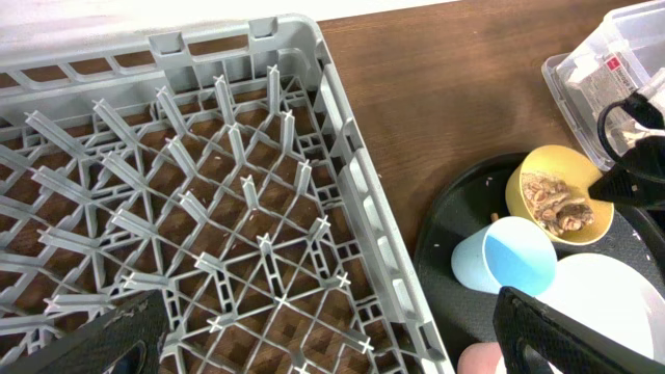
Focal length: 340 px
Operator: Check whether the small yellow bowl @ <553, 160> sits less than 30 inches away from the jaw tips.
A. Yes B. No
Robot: A
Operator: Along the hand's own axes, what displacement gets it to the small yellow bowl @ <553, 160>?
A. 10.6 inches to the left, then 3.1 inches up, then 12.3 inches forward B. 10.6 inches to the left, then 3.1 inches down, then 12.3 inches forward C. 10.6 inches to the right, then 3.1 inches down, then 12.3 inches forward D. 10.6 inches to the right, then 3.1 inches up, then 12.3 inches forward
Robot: C
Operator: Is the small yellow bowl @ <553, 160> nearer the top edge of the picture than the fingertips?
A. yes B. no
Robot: A
